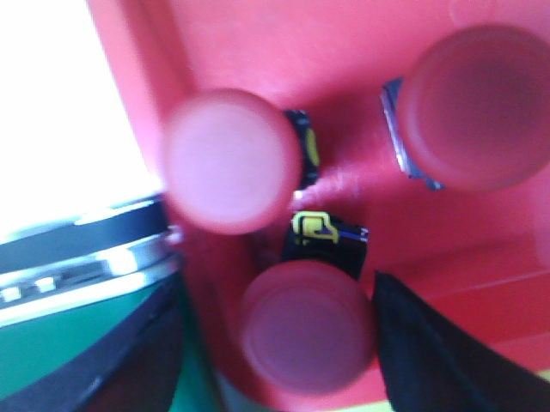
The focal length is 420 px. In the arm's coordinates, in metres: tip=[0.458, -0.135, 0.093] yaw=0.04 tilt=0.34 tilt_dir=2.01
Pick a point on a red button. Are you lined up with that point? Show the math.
Red button: at (234, 162)
Where the gripper would land: (283, 312)
Gap right in the picture ≈ -0.010 m
Gap up in the picture ≈ 0.041 m
Picture right, in the arm's axes = (cos(yaw), sin(yaw)) = (cos(0.04), sin(0.04)) = (0.999, 0.040)
Picture up, in the arm's axes = (-sin(yaw), cos(yaw)) = (-0.040, 0.999)
Move = gap right × picture right + gap up × picture up = -0.010 × (0.999, 0.040) + 0.041 × (-0.040, 0.999) = (-0.012, 0.041) m
New position = tip + move = (0.458, -0.135) + (-0.012, 0.041) = (0.446, -0.094) m
Length of the move = √((-0.012)² + 0.041²) = 0.043 m
Lined up (within 0.02 m)? 0.043 ≥ 0.02, so no
